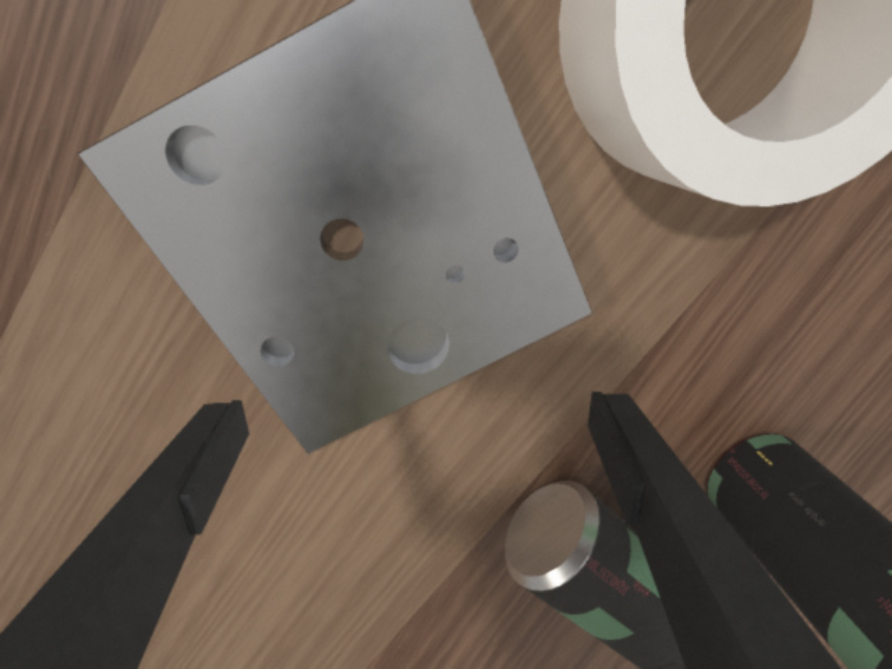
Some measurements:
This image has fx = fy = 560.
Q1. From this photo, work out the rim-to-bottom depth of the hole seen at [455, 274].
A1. Approximately 0.6 cm.

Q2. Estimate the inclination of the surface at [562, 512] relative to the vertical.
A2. Approximately 0 deg.

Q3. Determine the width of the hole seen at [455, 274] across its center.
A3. Approximately 0.7 cm.

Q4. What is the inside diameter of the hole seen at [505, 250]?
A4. Approximately 1.0 cm.

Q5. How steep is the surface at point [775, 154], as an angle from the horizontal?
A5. Approximately 0 deg.

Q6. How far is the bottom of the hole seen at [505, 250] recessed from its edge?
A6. Approximately 1.0 cm.

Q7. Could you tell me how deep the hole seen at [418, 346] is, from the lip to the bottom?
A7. Approximately 0.9 cm.

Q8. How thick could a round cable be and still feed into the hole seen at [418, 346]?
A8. Approximately 2.5 cm.

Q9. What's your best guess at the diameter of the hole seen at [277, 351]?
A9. Approximately 1.3 cm.

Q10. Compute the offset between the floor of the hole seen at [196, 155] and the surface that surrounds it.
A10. Approximately 0.9 cm.

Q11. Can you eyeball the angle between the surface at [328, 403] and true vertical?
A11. Approximately 90 deg.

